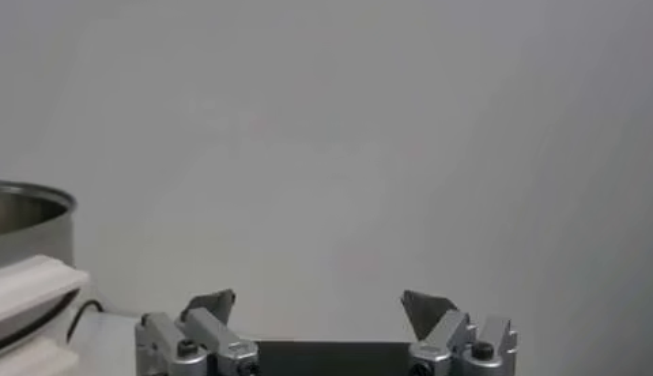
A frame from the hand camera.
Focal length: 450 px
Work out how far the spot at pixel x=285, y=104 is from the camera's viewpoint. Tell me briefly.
Maybe 559 mm.
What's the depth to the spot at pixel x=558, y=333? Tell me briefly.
535 mm from the camera.
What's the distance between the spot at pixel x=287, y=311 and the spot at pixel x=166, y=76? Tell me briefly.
353 mm or so.
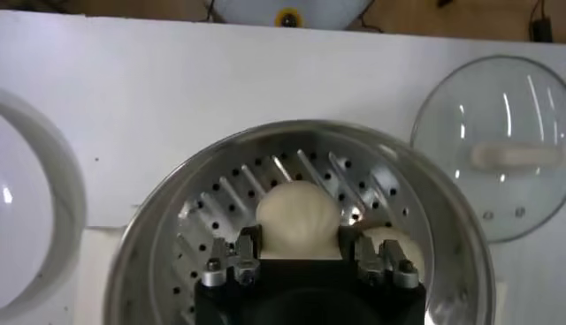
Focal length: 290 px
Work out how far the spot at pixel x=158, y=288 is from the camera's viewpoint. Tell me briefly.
Maybe 264 mm.
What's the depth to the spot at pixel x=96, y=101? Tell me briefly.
387 mm from the camera.
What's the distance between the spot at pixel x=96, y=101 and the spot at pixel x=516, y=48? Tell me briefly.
619 mm or so.
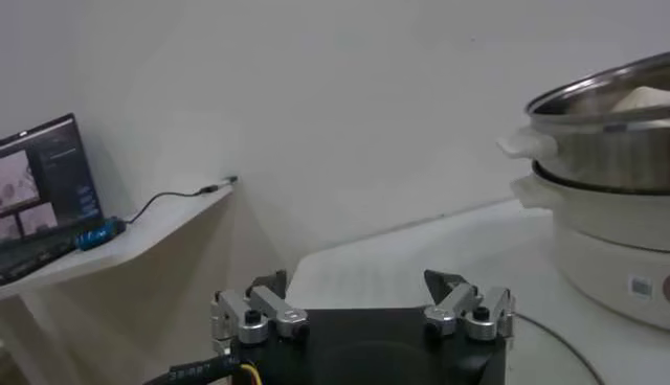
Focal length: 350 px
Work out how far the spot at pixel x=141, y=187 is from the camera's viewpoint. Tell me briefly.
Maybe 816 mm.
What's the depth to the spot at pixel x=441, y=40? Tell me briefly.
643 mm from the camera.
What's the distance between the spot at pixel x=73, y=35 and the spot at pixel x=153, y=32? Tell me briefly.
185 mm or so.
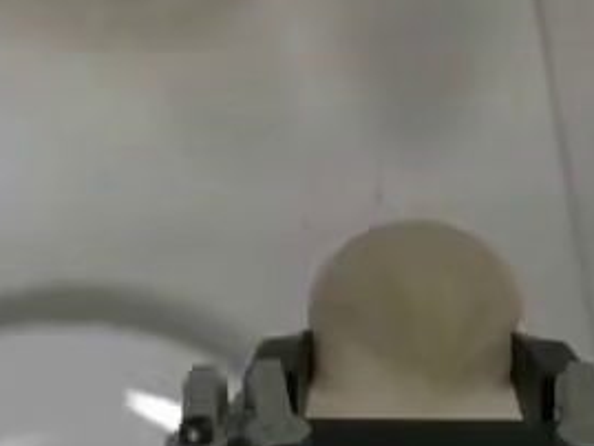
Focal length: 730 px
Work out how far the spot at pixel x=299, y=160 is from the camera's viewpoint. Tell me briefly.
Maybe 465 mm.
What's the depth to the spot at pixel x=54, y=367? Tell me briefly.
417 mm from the camera.
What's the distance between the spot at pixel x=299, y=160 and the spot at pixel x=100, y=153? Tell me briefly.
120 mm or so.
